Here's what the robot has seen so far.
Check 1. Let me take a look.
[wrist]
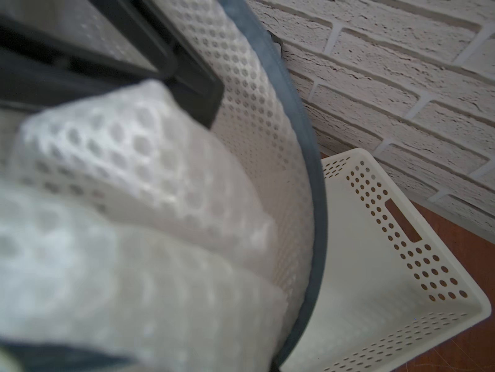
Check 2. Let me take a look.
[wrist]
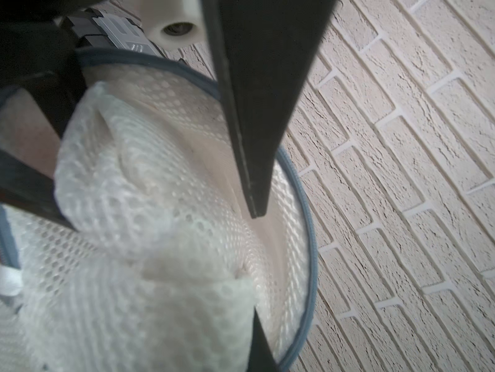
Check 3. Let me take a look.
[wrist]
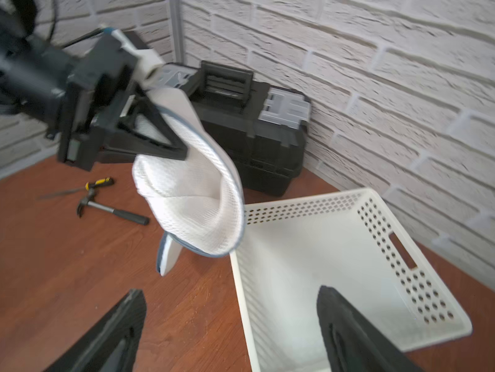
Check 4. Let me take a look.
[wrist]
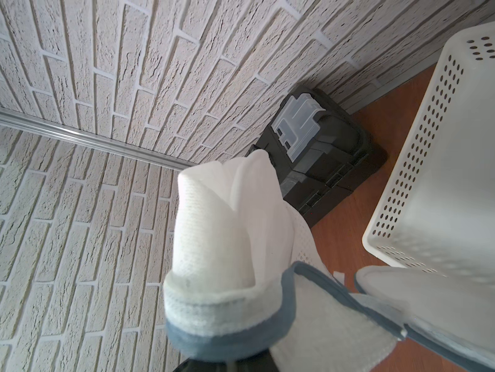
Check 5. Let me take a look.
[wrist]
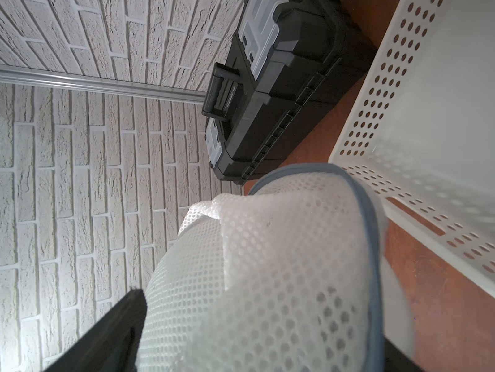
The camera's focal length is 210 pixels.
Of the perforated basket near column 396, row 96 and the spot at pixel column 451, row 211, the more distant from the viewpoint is the perforated basket near column 396, row 96.
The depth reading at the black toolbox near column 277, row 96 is thirty-six centimetres.
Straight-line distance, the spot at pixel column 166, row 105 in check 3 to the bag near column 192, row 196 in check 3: nine centimetres.
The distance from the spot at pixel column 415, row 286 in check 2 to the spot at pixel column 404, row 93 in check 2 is thirty-five centimetres.
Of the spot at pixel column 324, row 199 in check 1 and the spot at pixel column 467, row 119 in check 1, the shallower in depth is the spot at pixel column 324, row 199 in check 1.
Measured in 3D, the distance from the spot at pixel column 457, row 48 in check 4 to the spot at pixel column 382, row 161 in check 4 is nineteen centimetres.
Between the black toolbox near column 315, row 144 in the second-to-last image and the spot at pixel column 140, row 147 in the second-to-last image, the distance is sixty-five centimetres.
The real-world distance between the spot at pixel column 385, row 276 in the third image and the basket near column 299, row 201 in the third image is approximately twenty-two centimetres.
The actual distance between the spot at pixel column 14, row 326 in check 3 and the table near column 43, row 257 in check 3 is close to eleven centimetres.
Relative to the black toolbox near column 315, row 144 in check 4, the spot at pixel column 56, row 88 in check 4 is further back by eleven centimetres.
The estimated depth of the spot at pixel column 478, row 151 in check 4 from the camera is thirty-five centimetres.
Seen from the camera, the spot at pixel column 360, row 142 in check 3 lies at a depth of fifty-two centimetres.
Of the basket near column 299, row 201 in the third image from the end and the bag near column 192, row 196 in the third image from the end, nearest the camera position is the bag.
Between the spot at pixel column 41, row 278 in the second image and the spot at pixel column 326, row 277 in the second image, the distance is fifty-four centimetres.
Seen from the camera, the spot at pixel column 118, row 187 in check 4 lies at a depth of seventy centimetres.
